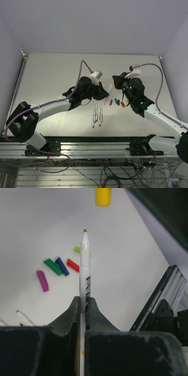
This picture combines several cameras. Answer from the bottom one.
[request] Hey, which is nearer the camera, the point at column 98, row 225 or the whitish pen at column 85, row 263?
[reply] whitish pen at column 85, row 263
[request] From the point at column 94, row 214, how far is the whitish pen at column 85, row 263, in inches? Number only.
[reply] 13.4
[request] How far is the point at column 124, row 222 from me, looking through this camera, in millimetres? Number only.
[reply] 490
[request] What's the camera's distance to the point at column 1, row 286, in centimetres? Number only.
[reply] 25.6
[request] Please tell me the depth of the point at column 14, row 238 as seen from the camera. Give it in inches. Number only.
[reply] 11.2
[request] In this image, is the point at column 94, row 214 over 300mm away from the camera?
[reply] Yep
